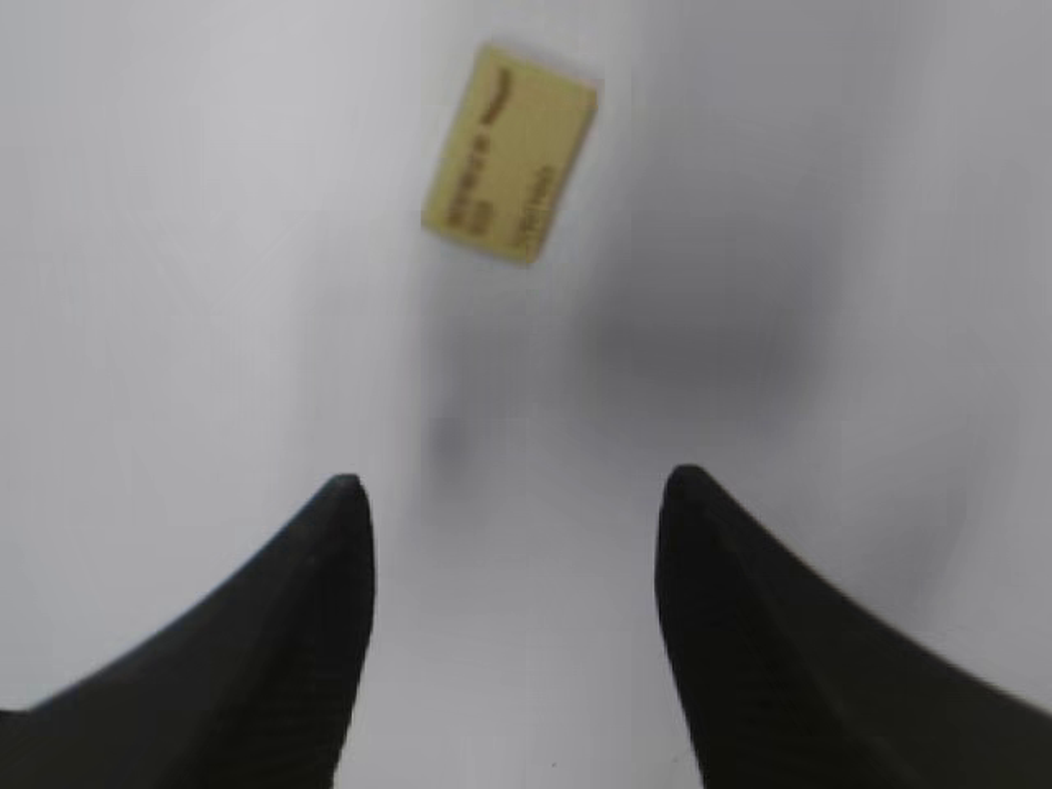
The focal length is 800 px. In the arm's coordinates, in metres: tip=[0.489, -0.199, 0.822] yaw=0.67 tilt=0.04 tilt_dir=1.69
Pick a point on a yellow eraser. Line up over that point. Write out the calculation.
Yellow eraser: at (523, 115)
Spot straight below the gripper: (512, 397)
Offset right in the image: about 0.001 m
Offset up in the image: about 0.056 m
Image right, in the arm's axes = (cos(yaw), sin(yaw)) = (cos(0.67), sin(0.67)) = (0.784, 0.621)
Image up, in the arm's axes = (-sin(yaw), cos(yaw)) = (-0.621, 0.784)
Move = offset right * image right + offset up * image up = 0.001 * (0.784, 0.621) + 0.056 * (-0.621, 0.784) = (-0.034, 0.045) m
Target = tip + move = (0.489, -0.199) + (-0.034, 0.045) = (0.455, -0.154) m
Length of the move = sqrt((-0.034)^2 + 0.045^2) = 0.056 m
Already lined up (within 0.02 m)? 0.056 >= 0.02, so no
